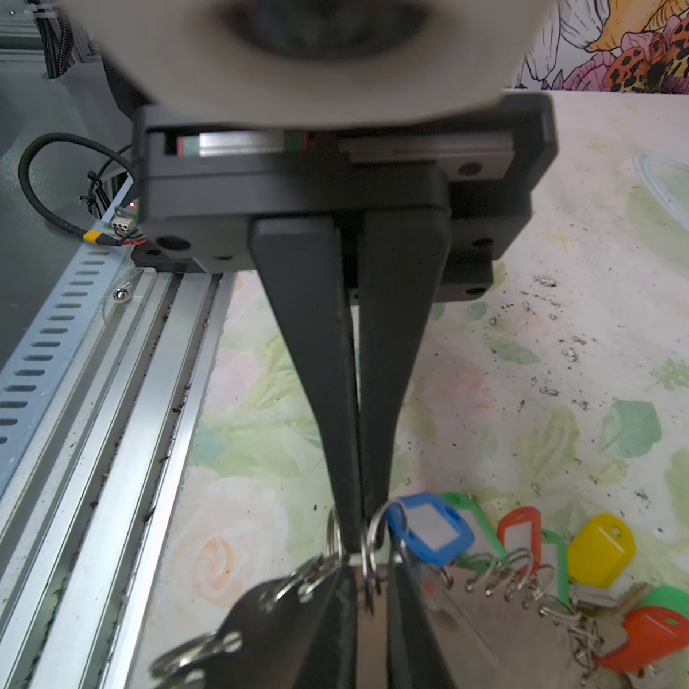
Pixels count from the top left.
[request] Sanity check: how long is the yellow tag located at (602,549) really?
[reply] 36mm
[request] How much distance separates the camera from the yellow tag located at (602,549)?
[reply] 185mm
